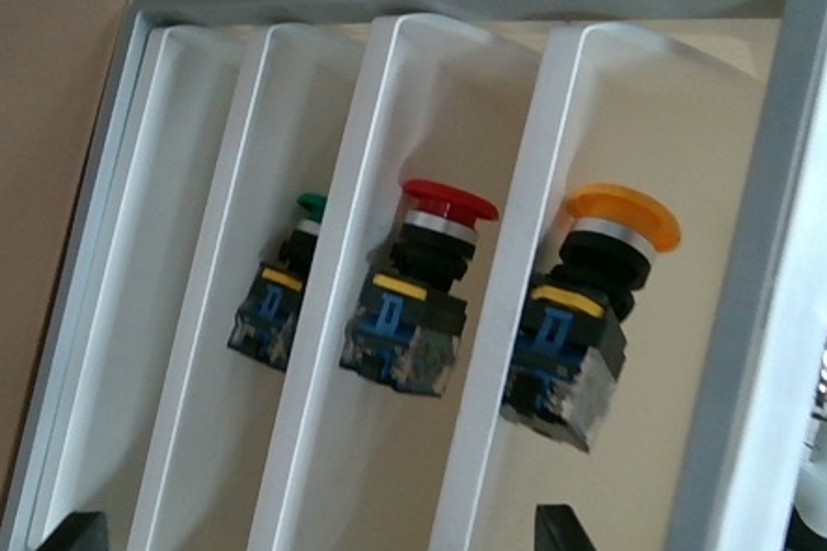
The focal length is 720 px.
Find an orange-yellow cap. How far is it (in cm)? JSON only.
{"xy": [623, 205], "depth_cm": 22.2}
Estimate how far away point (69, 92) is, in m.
0.325
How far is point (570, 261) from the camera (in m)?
0.226
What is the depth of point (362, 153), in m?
0.249
